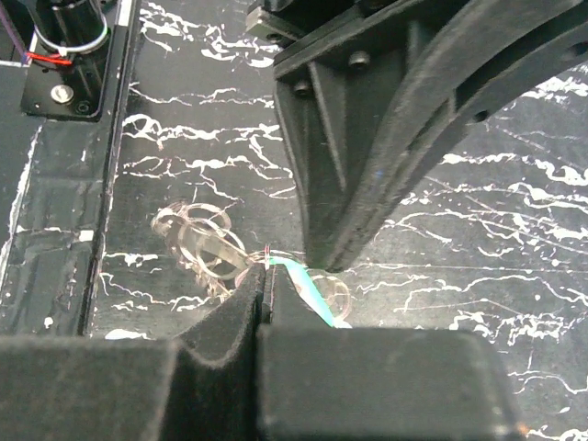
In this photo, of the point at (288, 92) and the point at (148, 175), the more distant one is the point at (148, 175).
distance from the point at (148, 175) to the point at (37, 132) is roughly eleven centimetres
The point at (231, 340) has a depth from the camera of eight centimetres.
